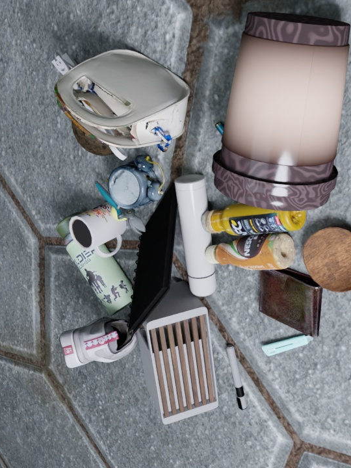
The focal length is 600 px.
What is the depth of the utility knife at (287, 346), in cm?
104.5
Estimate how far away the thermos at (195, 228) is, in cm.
106.6
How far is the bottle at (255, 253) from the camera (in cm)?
99.5
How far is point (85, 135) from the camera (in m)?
1.111
